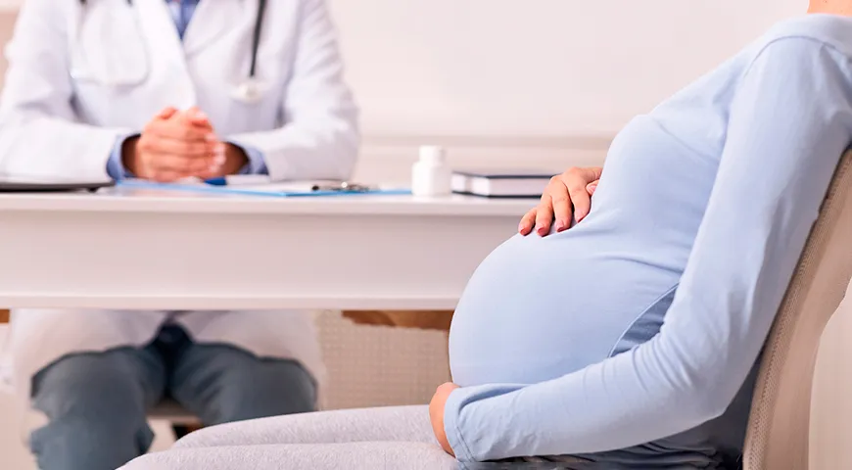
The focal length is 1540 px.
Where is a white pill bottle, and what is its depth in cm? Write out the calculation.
Position in the image: (431, 172)
Opposite edges: (430, 195), (433, 145)
Apparent size = √((433 − 430)² + (195 − 145)²) = 50 px
True size ≈ 6.5 cm
Distance = focal length × true size / apparent size = 1540 × 6.5 / 50 = 200.2 cm
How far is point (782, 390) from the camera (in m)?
1.358
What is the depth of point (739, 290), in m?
1.315
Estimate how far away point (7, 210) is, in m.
1.830
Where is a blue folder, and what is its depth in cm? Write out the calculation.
Position in the image: (257, 191)
Opposite edges: (118, 185), (406, 194)
Apparent size = √((406 − 118)² + (194 − 185)²) = 288 px
True size ≈ 37.5 cm
Distance = focal length × true size / apparent size = 1540 × 37.5 / 288 = 200.5 cm
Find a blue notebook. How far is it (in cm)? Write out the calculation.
Position in the image: (501, 182)
Opposite edges: (451, 183), (558, 173)
Apparent size = √((558 − 451)² + (183 − 173)²) = 107 px
True size ≈ 13.6 cm
Distance = focal length × true size / apparent size = 1540 × 13.6 / 107 = 195.7 cm
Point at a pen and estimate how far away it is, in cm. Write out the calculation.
Position in the image: (238, 179)
Opposite edges: (204, 181), (268, 178)
Apparent size = √((268 − 204)² + (181 − 178)²) = 64 px
True size ≈ 9.1 cm
Distance = focal length × true size / apparent size = 1540 × 9.1 / 64 = 219.0 cm
